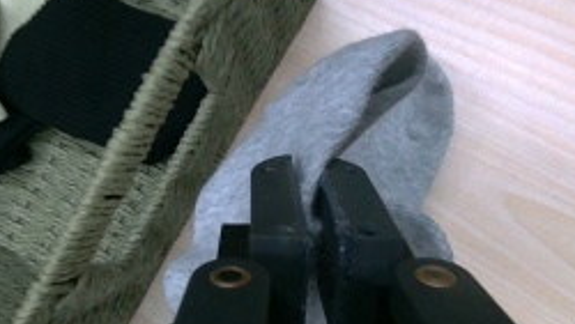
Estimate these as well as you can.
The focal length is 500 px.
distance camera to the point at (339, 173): 11.3cm.
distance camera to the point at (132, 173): 16.0cm.
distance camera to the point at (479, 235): 25.1cm.
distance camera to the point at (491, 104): 25.7cm.
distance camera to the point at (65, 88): 24.3cm.
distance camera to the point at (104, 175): 14.8cm.
